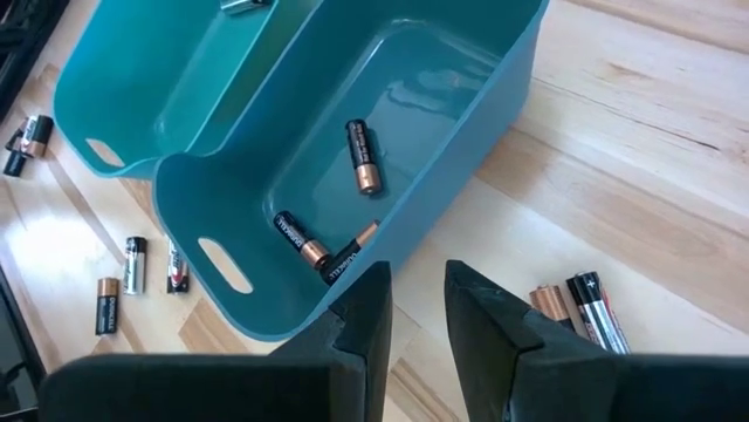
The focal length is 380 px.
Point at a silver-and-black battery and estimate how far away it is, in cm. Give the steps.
Pixel: (134, 280)
Endpoints: (133, 294), (135, 237)
Size in the image = √((135 - 133)² + (294 - 237)²) = 57 px
True size ≈ 4.9 cm
Depth = focal length · true size / size in the image = 380 · 4.9 / 57 = 32.7 cm
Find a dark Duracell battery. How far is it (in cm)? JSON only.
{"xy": [308, 246], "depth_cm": 23.9}
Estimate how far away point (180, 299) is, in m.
0.302
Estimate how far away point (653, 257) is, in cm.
17.5
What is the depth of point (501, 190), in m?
0.211
